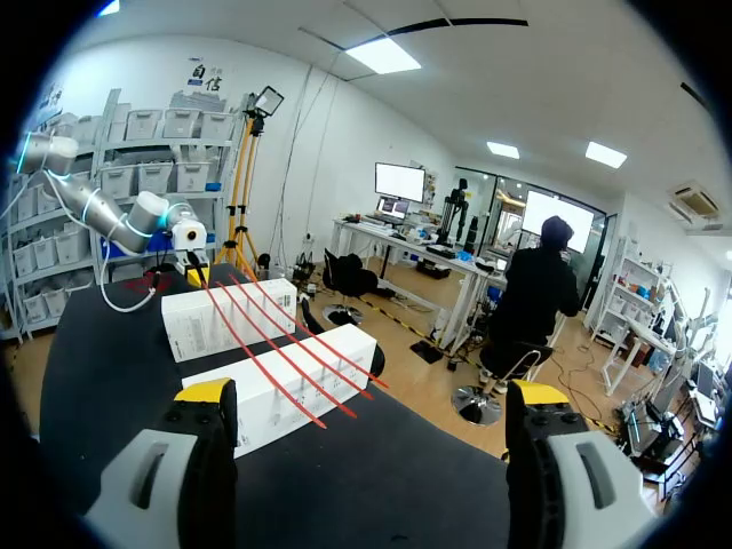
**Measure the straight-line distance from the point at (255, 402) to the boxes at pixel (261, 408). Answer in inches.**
0.6 inches

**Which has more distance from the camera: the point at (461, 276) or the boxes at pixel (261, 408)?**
the point at (461, 276)

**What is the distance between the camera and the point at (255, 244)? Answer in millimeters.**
2479 millimeters

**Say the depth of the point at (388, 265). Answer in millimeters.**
4026 millimeters

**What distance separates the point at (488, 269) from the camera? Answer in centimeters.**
158.3 centimeters

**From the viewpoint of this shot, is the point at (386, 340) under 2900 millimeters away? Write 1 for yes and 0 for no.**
1

